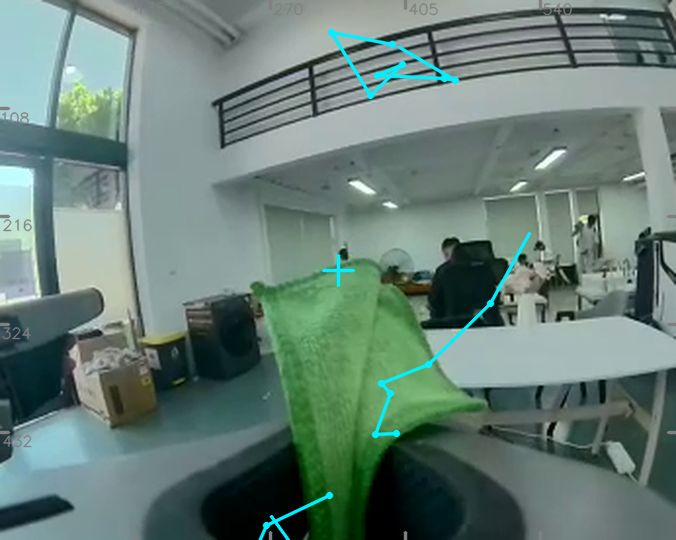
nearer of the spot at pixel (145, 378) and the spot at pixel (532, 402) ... The spot at pixel (532, 402).
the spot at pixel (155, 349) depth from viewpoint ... 2.58 meters.
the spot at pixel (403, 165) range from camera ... 4.41 meters.
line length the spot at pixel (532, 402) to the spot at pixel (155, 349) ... 3.31 meters.
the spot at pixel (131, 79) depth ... 2.83 meters.
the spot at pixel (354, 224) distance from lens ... 7.27 meters.
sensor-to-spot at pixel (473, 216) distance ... 6.26 meters.
